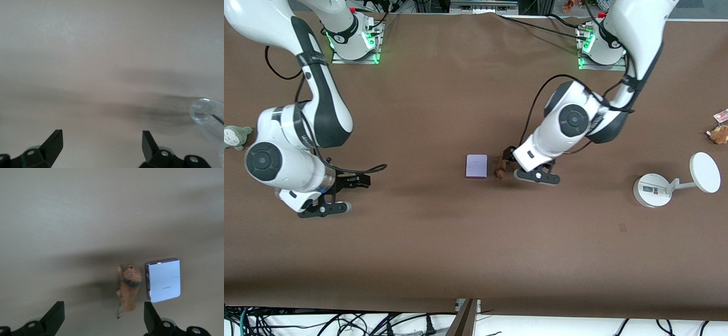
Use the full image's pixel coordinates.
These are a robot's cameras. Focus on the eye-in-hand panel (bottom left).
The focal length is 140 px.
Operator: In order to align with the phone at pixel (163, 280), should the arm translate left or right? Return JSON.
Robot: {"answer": "right"}
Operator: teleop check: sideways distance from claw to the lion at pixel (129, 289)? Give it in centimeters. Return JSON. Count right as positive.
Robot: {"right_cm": 3.9}
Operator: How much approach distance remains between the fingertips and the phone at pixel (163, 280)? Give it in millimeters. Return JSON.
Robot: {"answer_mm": 128}
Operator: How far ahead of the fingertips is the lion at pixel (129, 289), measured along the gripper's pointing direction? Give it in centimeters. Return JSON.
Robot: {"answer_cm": 7.3}
